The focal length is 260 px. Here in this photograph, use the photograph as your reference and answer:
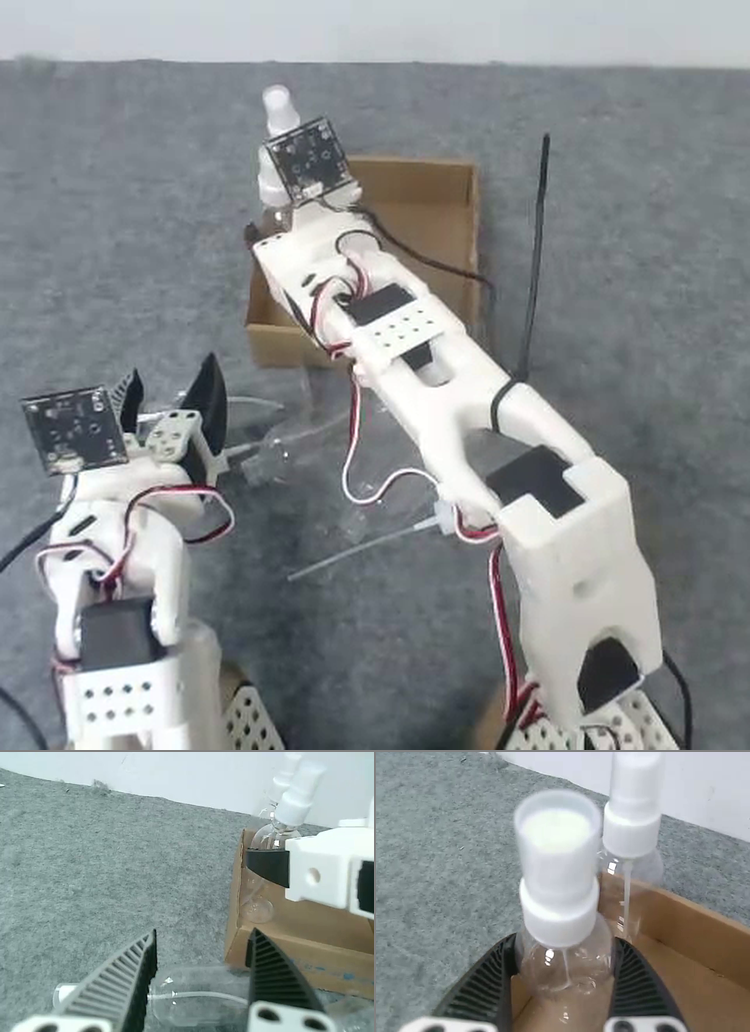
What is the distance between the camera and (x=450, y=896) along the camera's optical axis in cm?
23.8

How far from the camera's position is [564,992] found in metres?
0.10

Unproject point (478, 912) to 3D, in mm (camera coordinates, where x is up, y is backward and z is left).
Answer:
(-18, -228, 77)

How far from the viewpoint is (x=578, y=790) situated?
1.105 ft

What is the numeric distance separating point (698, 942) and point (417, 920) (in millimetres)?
220

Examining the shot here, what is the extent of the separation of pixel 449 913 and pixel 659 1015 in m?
0.20

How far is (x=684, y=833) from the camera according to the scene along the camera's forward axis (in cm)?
28.6

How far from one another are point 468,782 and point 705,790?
0.28 meters

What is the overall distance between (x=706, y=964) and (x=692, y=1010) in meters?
0.03

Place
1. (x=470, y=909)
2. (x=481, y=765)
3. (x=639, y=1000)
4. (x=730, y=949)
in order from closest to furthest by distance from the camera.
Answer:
(x=639, y=1000), (x=730, y=949), (x=470, y=909), (x=481, y=765)

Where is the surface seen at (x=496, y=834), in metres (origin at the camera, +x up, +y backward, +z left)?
(0.062, -0.287, 0.078)

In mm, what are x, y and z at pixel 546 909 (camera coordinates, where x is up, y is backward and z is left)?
(-5, -74, 6)

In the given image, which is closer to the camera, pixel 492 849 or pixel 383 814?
pixel 492 849

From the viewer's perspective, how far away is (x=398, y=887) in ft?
0.80

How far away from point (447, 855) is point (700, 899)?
9.68 inches

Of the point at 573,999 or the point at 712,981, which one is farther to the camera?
the point at 712,981

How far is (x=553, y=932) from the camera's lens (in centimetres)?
8.0

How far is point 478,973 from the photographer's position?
3.64 inches

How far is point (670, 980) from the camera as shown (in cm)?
19.0

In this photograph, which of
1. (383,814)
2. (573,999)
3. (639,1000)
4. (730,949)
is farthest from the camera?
(383,814)

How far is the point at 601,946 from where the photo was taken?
10.4 centimetres

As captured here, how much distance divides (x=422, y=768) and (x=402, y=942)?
0.907 feet

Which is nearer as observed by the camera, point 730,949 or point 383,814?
point 730,949
